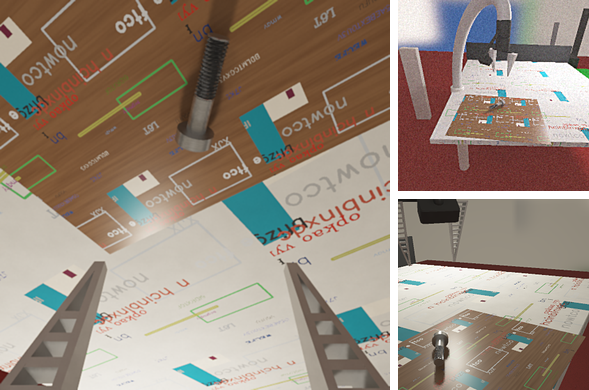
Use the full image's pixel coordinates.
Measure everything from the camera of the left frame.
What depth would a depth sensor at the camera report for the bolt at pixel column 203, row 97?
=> 27.0 cm.
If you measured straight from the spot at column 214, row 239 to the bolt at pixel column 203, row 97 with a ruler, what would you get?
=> 22.0 cm.
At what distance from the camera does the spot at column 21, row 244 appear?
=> 43.5 cm.
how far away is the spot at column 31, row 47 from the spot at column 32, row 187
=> 16.8 cm.
